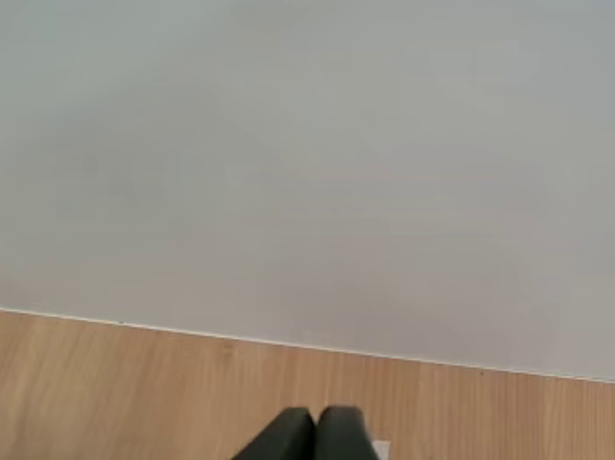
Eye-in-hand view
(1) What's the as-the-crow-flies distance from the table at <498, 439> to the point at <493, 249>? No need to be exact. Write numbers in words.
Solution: one hundred forty-eight millimetres
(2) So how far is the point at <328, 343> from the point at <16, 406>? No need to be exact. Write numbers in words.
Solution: two hundred three millimetres
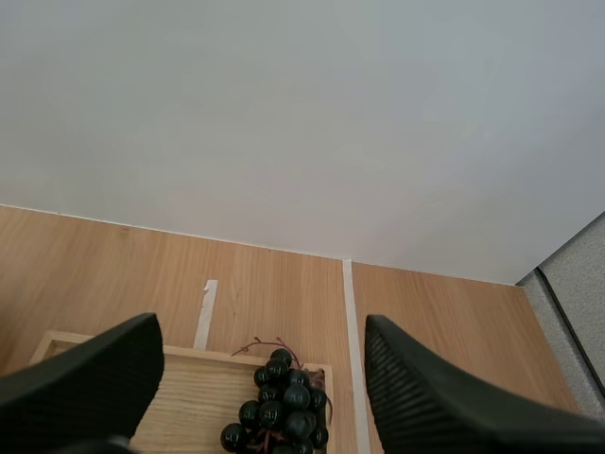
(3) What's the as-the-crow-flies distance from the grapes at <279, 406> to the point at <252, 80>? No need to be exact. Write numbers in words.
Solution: two hundred sixty-three millimetres
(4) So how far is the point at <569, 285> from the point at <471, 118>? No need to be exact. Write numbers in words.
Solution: two hundred eighty-five millimetres
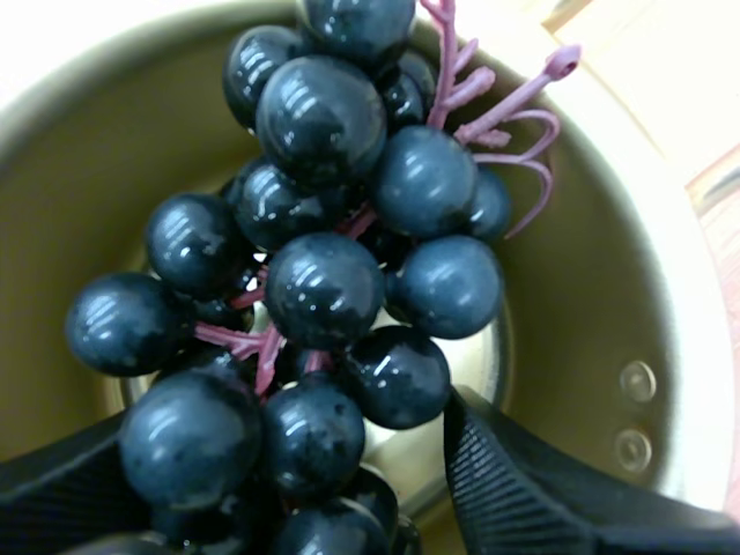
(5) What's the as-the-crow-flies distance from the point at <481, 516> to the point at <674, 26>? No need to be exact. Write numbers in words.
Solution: one hundred eighty-seven millimetres
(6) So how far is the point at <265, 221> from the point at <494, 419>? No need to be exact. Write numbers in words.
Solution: sixty-one millimetres
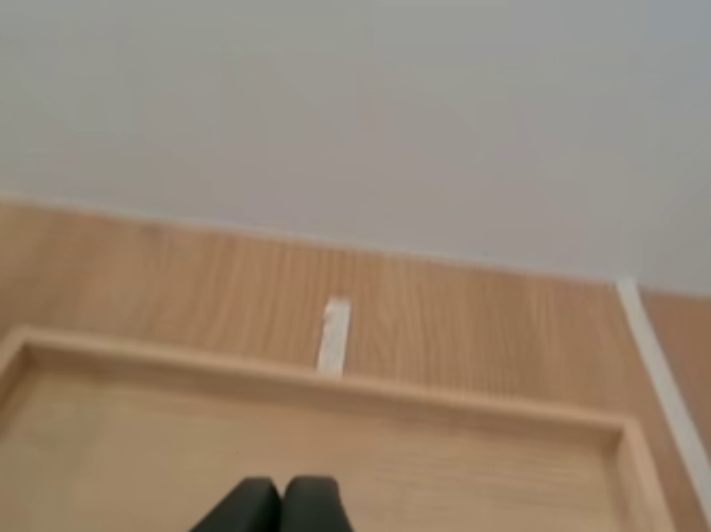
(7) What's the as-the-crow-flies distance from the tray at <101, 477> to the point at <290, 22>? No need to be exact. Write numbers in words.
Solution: two hundred forty-one millimetres
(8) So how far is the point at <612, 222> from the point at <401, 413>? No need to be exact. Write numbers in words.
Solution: one hundred ninety-eight millimetres
